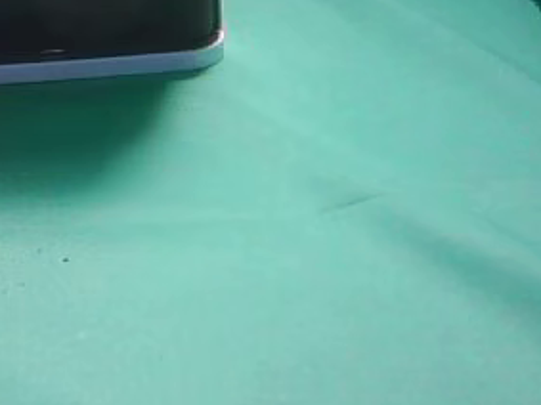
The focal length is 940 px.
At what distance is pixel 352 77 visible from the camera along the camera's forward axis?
495 mm

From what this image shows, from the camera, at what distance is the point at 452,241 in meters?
0.379

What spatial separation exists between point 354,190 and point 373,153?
0.031 metres

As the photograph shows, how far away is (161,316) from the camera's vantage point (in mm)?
345

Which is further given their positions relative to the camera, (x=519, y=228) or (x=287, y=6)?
(x=287, y=6)

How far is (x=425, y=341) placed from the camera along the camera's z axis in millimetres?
332

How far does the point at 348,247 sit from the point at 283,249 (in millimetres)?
26

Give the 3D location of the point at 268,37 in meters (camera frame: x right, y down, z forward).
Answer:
(-0.001, -0.094, 0.538)

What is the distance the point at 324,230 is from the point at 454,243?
0.171ft

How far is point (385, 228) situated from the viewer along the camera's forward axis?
38.7 centimetres

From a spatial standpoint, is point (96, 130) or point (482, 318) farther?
point (96, 130)

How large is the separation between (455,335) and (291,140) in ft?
0.476

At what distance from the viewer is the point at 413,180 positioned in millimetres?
415

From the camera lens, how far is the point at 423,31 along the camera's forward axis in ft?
1.756

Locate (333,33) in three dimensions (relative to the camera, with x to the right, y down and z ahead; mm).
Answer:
(36, -96, 538)

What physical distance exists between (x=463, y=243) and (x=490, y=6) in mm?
232

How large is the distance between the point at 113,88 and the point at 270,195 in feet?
0.427

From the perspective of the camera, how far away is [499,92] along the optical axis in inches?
18.78

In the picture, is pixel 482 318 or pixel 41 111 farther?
pixel 41 111

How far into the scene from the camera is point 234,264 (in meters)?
0.370

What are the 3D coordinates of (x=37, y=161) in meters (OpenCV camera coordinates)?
(-0.109, -0.019, 0.436)
